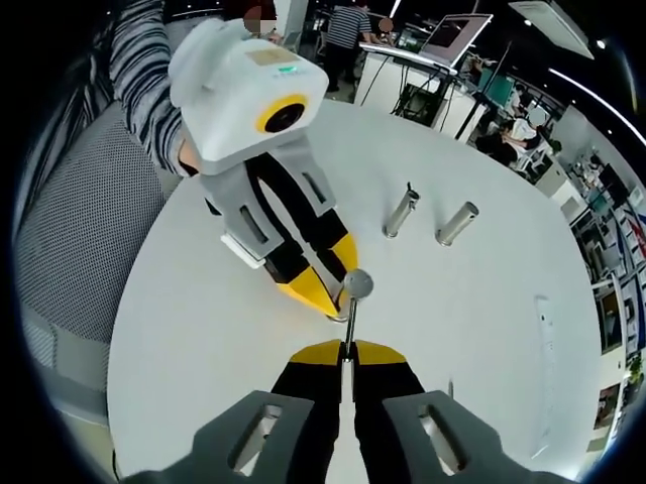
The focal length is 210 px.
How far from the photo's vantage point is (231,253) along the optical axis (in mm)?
191

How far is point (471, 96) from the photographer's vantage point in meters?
1.299

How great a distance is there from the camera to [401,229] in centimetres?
24.6

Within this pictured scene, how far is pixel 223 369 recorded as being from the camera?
13.6 centimetres

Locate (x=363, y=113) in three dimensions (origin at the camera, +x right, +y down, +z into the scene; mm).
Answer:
(61, -301, 413)

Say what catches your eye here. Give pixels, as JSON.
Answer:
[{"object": "cotter pin", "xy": [349, 321]}]

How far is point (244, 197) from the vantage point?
4.64 inches

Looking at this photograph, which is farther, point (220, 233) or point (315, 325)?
point (220, 233)

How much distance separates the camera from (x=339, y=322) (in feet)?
0.582

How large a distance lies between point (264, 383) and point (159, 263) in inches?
6.31

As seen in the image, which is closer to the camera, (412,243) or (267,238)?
(267,238)

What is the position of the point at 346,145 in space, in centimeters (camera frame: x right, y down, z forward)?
(1.6, -16.4, 32.1)

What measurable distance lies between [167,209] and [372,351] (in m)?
0.270

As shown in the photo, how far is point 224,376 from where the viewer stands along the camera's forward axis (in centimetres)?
13.3

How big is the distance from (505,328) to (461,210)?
16.8 cm

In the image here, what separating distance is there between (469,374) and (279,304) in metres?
0.210

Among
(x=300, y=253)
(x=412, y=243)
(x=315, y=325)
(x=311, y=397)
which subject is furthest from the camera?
(x=412, y=243)

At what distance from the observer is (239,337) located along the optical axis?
0.504 feet
